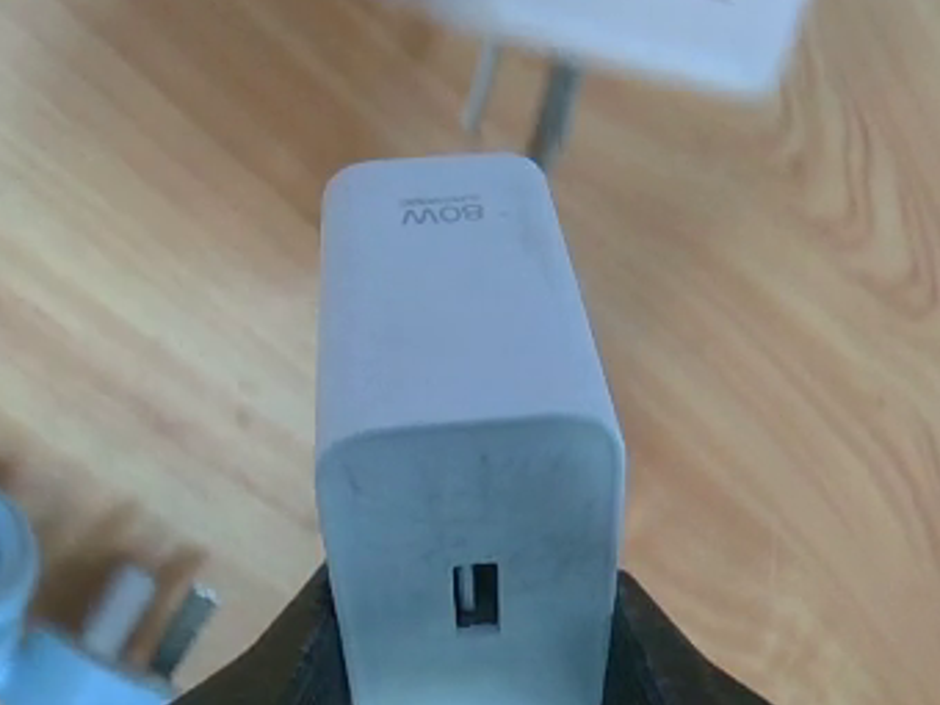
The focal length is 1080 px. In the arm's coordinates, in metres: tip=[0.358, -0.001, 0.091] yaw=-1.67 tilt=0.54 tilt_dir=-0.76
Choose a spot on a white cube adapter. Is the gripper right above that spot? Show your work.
White cube adapter: at (465, 418)
Going straight down, the gripper lands at: (480, 601)
Gap right in the image ≈ -0.011 m
Gap up in the image ≈ 0.040 m
Image right, in the arm's axes = (cos(yaw), sin(yaw)) = (cos(-1.67), sin(-1.67)) = (-0.099, -0.995)
Image up, in the arm's axes = (-sin(yaw), cos(yaw)) = (0.995, -0.099)
Move = gap right × image right + gap up × image up = -0.011 × (-0.099, -0.995) + 0.040 × (0.995, -0.099) = (0.041, 0.007) m
Target = tip + move = (0.358, -0.001) + (0.041, 0.007) = (0.399, 0.006) m
Distance to move = √(0.041² + 0.007²) = 0.042 m
Lined up (within 0.02 m)? 0.042 ≥ 0.02, so no
